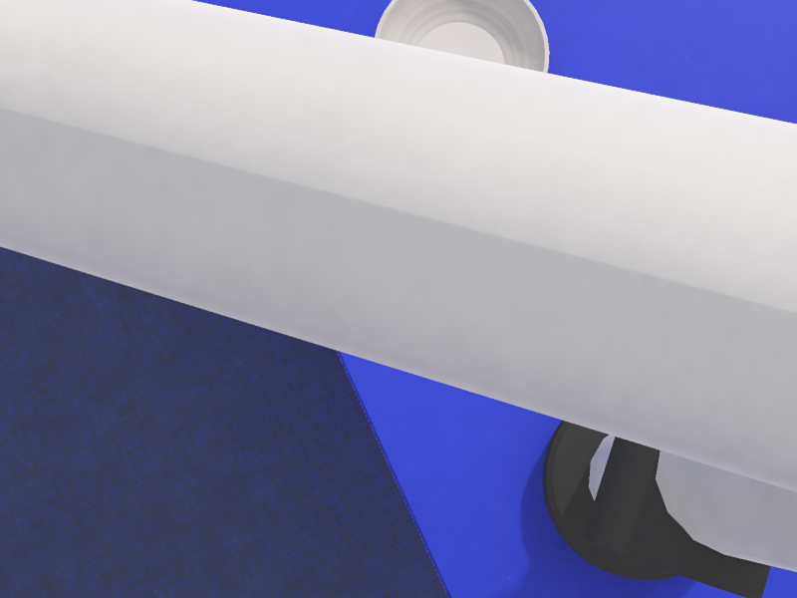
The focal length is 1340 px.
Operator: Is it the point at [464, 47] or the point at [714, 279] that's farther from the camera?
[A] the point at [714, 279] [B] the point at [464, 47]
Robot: B
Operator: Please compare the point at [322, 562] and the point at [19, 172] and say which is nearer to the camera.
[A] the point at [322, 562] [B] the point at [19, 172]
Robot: B
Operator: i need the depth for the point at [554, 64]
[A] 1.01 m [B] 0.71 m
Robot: A
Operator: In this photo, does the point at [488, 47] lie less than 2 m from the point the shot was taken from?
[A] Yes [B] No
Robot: A
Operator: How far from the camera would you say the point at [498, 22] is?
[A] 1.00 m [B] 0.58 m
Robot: A
